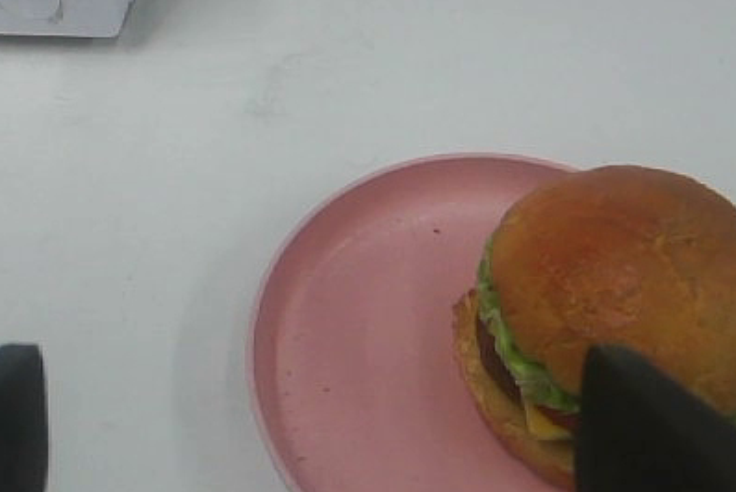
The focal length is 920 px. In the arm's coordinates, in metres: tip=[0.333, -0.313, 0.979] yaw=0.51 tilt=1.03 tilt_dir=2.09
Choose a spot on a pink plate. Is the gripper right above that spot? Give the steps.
Pink plate: pixel (379, 442)
Going straight down, the gripper lands: below the picture
Gap right in the picture: about 0.030 m
Gap up in the picture: about 0.092 m
Picture right, in the arm's axes = (cos(yaw), sin(yaw)) = (cos(0.51), sin(0.51)) = (0.873, 0.488)
Picture up, in the arm's axes = (-sin(yaw), cos(yaw)) = (-0.488, 0.873)
Move = gap right * picture right + gap up * picture up = 0.030 * (0.873, 0.488) + 0.092 * (-0.488, 0.873) = (-0.019, 0.095) m
Goal = tip + move = (0.333, -0.313) + (-0.019, 0.095) = (0.314, -0.218) m
Length of the move = sqrt((-0.019)^2 + 0.095^2) = 0.097 m
Lined up (within 0.02 m)? 0.097 >= 0.02, so no
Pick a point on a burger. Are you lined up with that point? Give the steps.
Burger: pixel (634, 257)
Going straight down, the gripper lands: below the picture
Gap right in the picture: about 0.110 m
Gap up in the picture: about 0.117 m
Picture right, in the arm's axes = (cos(yaw), sin(yaw)) = (cos(0.51), sin(0.51)) = (0.873, 0.488)
Picture up, in the arm's axes = (-sin(yaw), cos(yaw)) = (-0.488, 0.873)
Move = gap right * picture right + gap up * picture up = 0.110 * (0.873, 0.488) + 0.117 * (-0.488, 0.873) = (0.039, 0.156) m
Goal = tip + move = (0.333, -0.313) + (0.039, 0.156) = (0.372, -0.157) m
Length of the move = sqrt(0.039^2 + 0.156^2) = 0.161 m
Lined up (within 0.02 m)? 0.161 >= 0.02, so no
